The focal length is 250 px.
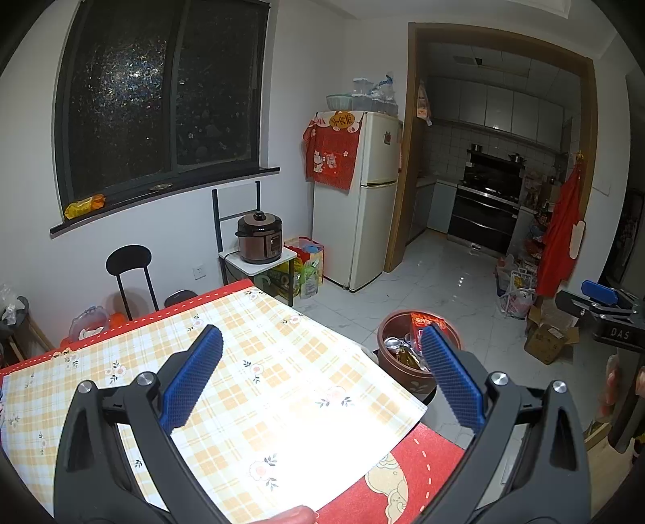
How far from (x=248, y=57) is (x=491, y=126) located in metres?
2.966

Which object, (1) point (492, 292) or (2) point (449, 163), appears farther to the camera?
(2) point (449, 163)

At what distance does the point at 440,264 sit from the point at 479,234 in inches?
37.42

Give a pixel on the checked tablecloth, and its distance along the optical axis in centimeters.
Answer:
(262, 383), 45.6 centimeters

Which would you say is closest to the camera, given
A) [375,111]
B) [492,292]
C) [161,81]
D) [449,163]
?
[161,81]

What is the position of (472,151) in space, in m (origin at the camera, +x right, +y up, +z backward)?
(2.117, 1.511, -2.822)

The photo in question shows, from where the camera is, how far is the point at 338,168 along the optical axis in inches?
65.71

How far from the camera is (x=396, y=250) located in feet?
7.454

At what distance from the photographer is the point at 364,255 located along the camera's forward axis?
6.197ft

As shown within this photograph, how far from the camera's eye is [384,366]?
1.938ft

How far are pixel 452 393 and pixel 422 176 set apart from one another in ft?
10.563

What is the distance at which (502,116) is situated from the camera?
86.42 inches

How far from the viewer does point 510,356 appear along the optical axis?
51.70 inches

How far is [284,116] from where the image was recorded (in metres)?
1.584

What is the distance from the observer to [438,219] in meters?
3.164

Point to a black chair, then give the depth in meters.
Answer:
(128, 261), 0.878 meters

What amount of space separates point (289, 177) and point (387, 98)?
3.200ft

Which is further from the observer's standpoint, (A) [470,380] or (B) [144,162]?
(B) [144,162]

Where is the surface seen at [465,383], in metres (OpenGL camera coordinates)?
(0.051, -0.045, -0.070)
